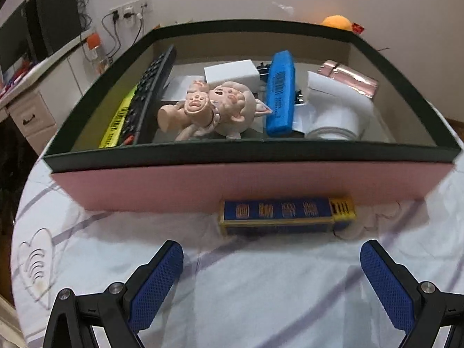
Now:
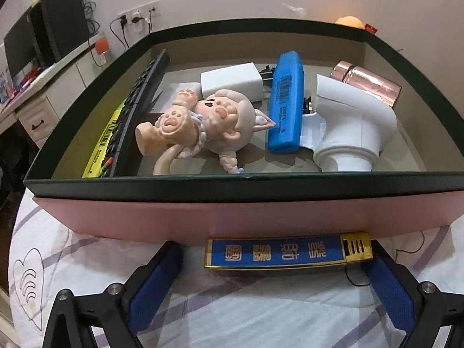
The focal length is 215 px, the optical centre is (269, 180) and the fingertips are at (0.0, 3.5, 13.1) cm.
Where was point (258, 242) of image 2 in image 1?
[263, 202]
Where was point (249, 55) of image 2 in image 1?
[246, 53]
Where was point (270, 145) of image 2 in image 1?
[268, 129]
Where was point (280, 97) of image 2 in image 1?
[276, 90]
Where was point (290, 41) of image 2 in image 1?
[283, 41]
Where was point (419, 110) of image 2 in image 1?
[395, 102]
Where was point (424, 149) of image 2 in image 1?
[400, 135]
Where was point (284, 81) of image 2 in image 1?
[279, 76]
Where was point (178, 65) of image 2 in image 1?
[181, 59]
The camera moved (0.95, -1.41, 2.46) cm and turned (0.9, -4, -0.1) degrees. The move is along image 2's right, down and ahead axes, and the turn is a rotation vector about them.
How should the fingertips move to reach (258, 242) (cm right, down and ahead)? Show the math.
Same point in image 1: (263, 202)
Lens distortion: small
With the camera's turn undone = (263, 202) rotated by (-0.9, 4, 0.1) degrees = (278, 205)
Parallax in y = 205 - 242 = -37 px
Pixels from centre = 205 - 180 = 25 px
Depth = (focal length × move down - pixels from centre × move ahead) / parallax = (215 × (-1.41) - 25 × 2.46) / (-37) = (-303.15 - 61.5) / (-37) = -364.65 / (-37) = 9.9 cm
Right of the camera = (x - centre x) × depth / focal length = (258 - 269) × 9.9 / 215 = -0.5 cm
Down from the camera = (y - centre y) × depth / focal length = (242 - 180) × 9.9 / 215 = 2.9 cm
From the fingertips = (right, down, depth) - fingertips = (-0.5, 2.9, 9.9) - (0.0, 3.5, 13.1) = (-0.5, -0.6, -3.2) cm
Between the fingers? maybe
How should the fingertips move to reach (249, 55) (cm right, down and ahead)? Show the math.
Same point in image 1: (246, 53)
Lens distortion: too large to triangulate
Depth ≈ 22.9 cm
Right of the camera ≈ -2.4 cm
Down from the camera ≈ -15.2 cm
From the fingertips = (right, down, depth) - fingertips = (-2.4, -15.2, 22.9) - (0.0, 3.5, 13.1) = (-2.4, -18.7, 9.8) cm
Between the fingers? no
